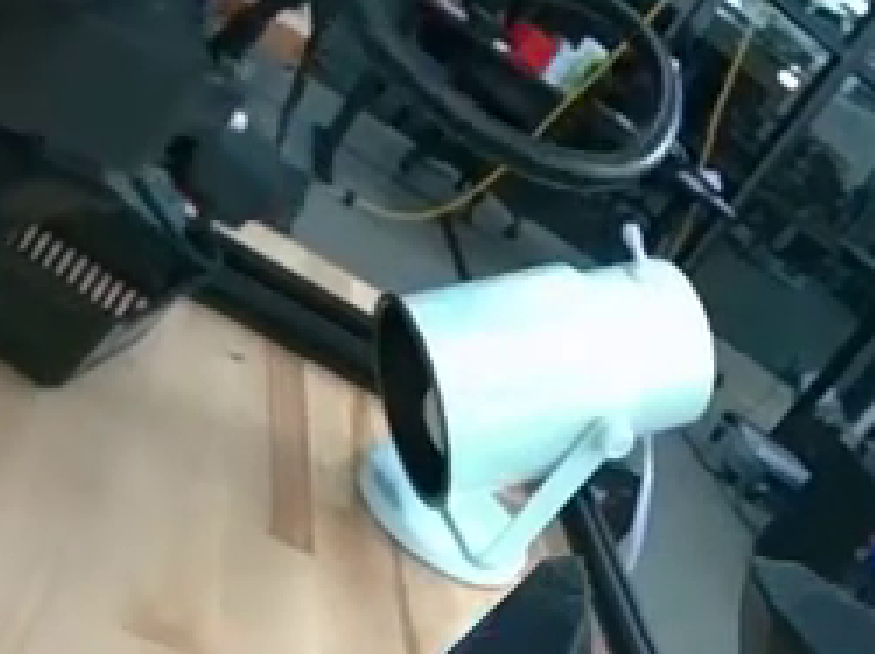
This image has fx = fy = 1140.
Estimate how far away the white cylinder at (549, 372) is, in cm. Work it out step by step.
Actual size ≈ 17.3 cm
Edges: (386, 405), (713, 341)
Size in the image = √((713 - 386)² + (405 - 341)²) = 333 px
Distance = focal length × actual size / size in the image = 1140 × 17.3 / 333 = 59.2 cm
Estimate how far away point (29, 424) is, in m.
0.461
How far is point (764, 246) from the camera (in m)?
4.394
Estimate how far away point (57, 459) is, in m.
0.453
